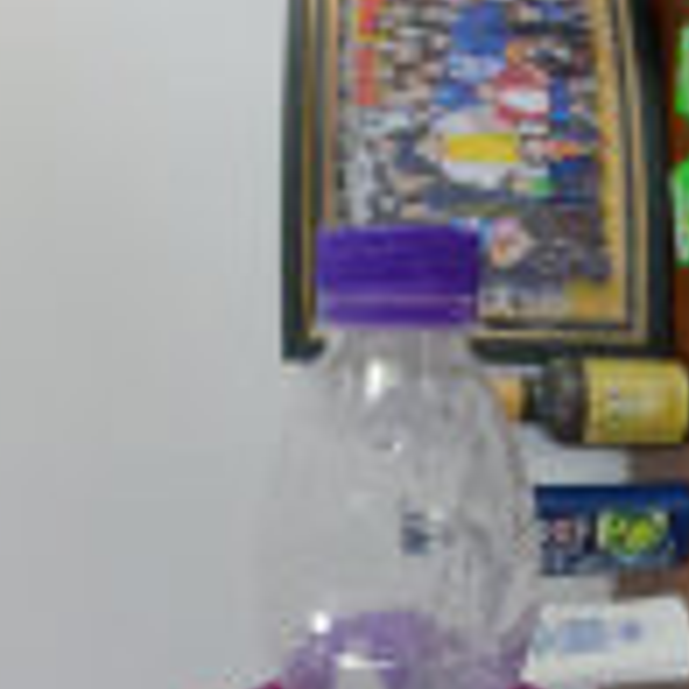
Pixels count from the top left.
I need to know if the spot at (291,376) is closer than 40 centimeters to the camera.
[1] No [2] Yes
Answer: [1] No
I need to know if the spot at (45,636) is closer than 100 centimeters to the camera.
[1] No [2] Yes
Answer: [2] Yes
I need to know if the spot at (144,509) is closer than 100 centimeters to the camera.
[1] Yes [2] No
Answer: [1] Yes
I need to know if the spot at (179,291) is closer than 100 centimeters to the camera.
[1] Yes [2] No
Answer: [1] Yes
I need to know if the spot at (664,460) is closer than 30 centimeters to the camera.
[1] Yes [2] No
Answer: [2] No
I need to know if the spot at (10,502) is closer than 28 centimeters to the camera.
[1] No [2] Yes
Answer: [1] No
